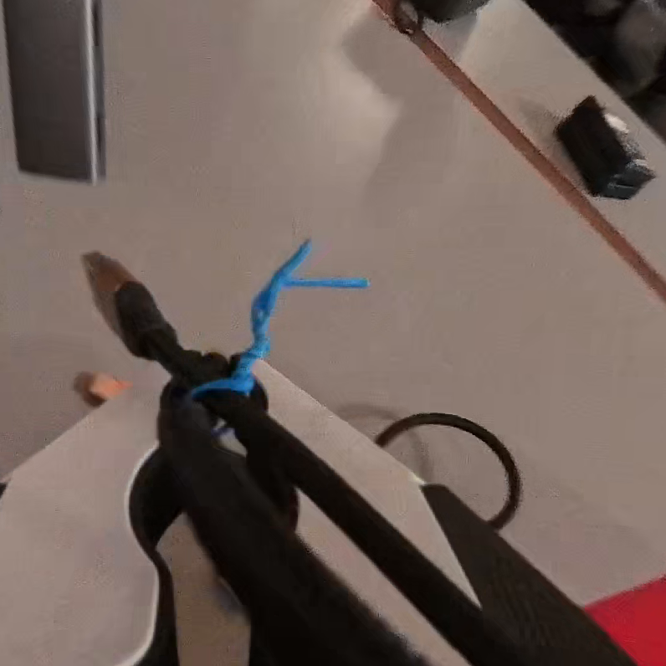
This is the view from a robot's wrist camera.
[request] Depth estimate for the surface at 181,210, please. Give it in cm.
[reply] around 27 centimetres
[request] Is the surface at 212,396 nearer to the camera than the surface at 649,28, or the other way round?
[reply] the surface at 212,396
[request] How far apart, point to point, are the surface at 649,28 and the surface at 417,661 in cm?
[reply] around 289 centimetres
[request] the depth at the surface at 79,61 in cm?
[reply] around 15 centimetres
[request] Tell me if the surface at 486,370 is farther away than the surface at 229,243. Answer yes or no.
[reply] yes
